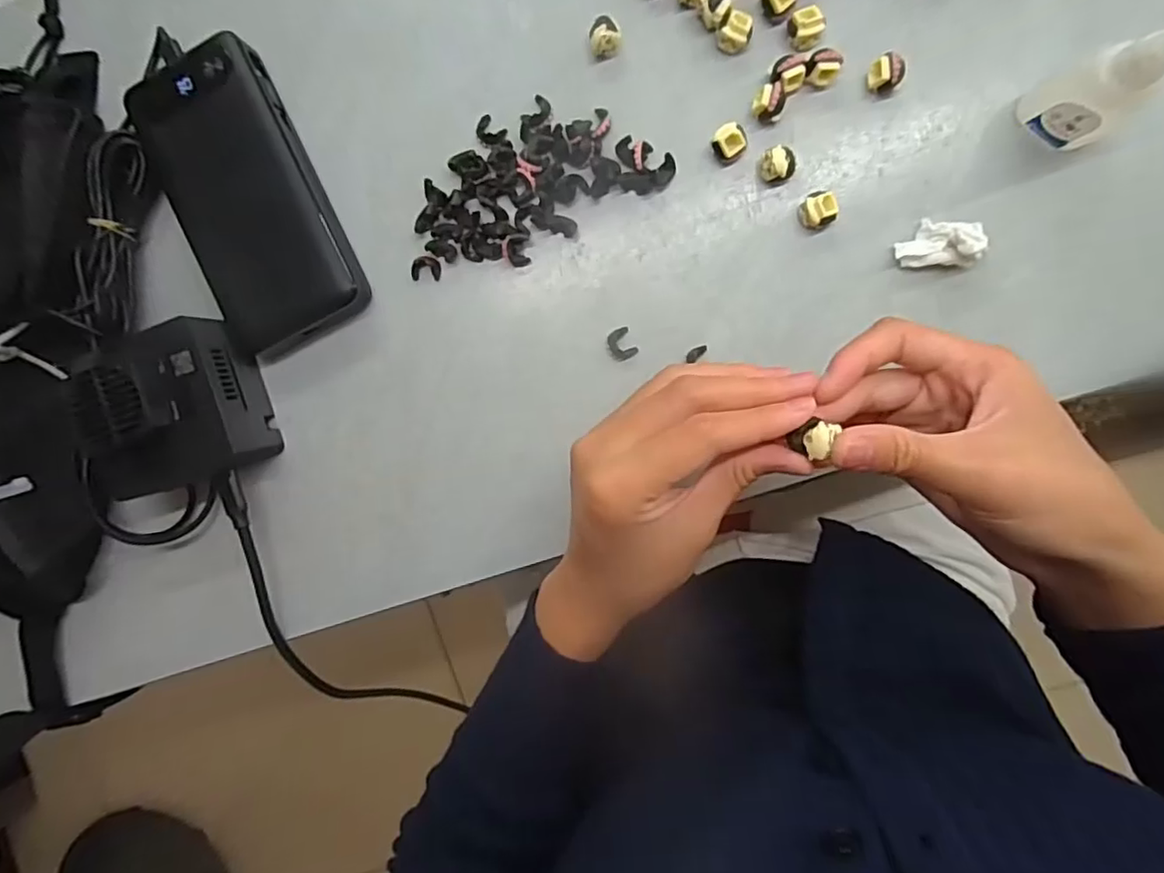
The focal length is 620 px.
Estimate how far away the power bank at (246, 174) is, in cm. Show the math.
Opposite edges: (159, 29), (308, 340)
Physical size ~ 18.5 cm
Apparent size = sqrt((308 - 159)**2 + (340 - 29)**2) = 345 px
Distance from the camera = focal length * physical size / apparent size = 620 * 18.5 / 345 = 33.2 cm
